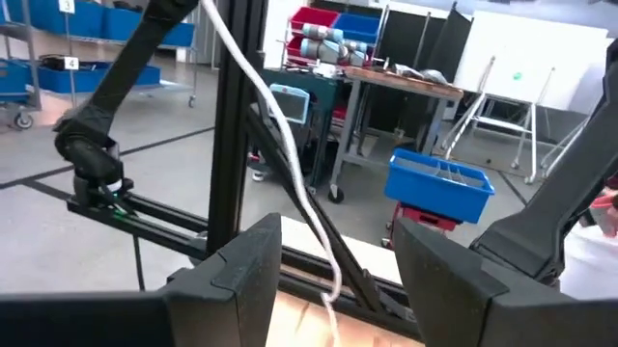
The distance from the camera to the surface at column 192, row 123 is 356.6cm.
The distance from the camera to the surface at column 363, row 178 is 284.9cm.
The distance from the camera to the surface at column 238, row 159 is 37.9cm.
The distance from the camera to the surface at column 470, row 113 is 380.6cm.
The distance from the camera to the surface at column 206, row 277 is 6.3cm.
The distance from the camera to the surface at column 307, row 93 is 205.9cm.
